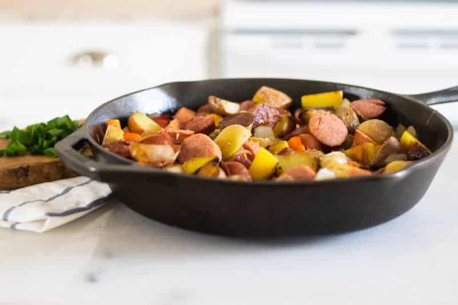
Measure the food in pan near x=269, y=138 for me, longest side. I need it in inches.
about 11 inches
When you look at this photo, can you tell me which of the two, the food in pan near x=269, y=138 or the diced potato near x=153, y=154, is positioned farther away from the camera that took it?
the food in pan
